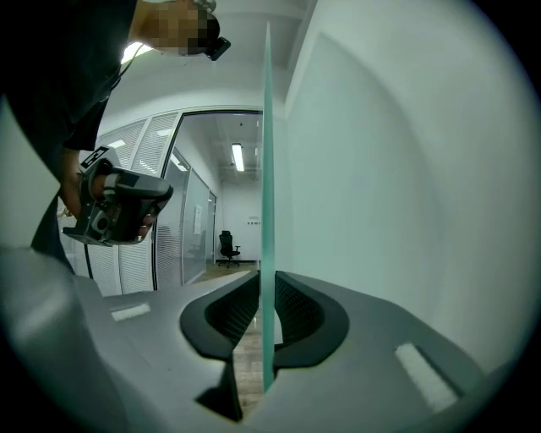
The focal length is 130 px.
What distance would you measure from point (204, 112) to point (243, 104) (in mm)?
397

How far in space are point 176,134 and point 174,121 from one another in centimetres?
21.8

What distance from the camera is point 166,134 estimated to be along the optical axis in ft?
2.900

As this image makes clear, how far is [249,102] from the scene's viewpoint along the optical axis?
1039 millimetres

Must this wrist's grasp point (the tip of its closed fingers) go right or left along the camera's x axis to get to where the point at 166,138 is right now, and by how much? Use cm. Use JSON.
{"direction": "left", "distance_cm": 96.5}

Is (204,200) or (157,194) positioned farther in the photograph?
(204,200)

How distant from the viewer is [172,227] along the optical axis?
1.439m

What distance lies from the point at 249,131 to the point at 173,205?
222.1 cm

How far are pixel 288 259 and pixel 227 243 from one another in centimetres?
285.1

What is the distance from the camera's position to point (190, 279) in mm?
1749

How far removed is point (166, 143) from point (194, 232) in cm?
164.9

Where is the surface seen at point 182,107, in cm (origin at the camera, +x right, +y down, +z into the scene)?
(-93.6, -110.3, 94.5)

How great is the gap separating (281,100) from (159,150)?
1293 millimetres

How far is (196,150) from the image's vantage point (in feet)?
6.767

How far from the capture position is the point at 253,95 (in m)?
1.069

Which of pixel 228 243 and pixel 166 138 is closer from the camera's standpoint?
pixel 166 138

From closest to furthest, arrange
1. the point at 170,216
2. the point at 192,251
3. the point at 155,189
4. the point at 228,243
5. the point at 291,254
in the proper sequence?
the point at 155,189, the point at 291,254, the point at 170,216, the point at 192,251, the point at 228,243

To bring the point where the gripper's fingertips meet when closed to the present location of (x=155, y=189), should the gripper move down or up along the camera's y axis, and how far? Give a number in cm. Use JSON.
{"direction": "up", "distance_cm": 8.3}

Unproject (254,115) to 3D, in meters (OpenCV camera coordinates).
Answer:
(-0.165, -0.965, 1.078)

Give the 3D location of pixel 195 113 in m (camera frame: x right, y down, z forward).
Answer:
(-0.740, -0.970, 0.951)

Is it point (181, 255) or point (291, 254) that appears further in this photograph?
point (181, 255)

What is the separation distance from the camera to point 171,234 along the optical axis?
4.552 ft

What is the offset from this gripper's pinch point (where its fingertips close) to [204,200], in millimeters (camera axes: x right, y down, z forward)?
(-1456, -318, 2472)

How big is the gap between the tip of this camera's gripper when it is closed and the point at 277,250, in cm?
71.5

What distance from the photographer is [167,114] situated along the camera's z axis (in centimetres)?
92.1

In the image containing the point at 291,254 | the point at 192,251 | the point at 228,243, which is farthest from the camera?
the point at 228,243

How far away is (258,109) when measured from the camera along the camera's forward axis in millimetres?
1033
